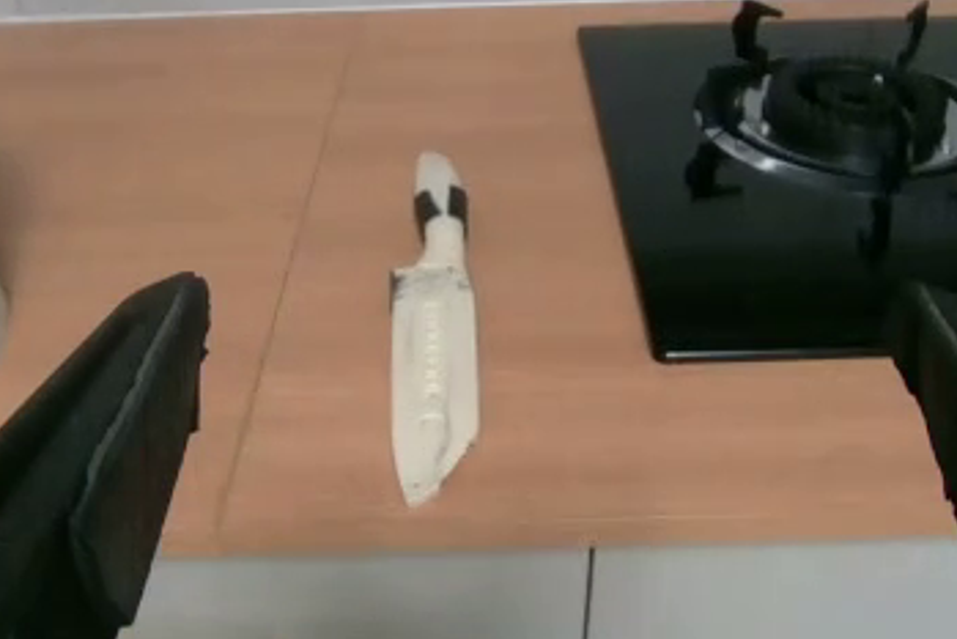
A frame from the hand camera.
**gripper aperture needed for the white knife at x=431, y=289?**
It measures about 41 mm.

